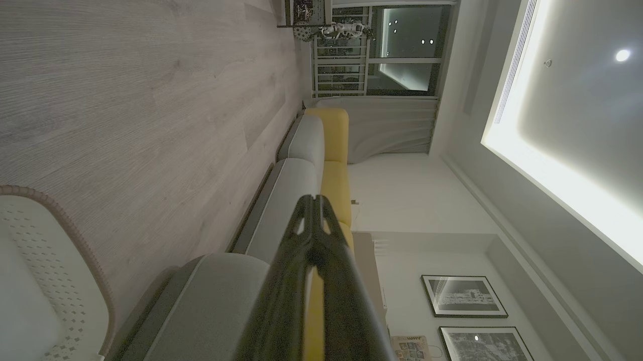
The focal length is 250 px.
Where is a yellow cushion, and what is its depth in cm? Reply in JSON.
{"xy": [333, 116], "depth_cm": 299.1}
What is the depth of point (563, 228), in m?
2.12
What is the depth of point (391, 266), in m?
2.47
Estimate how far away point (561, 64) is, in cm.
230.9
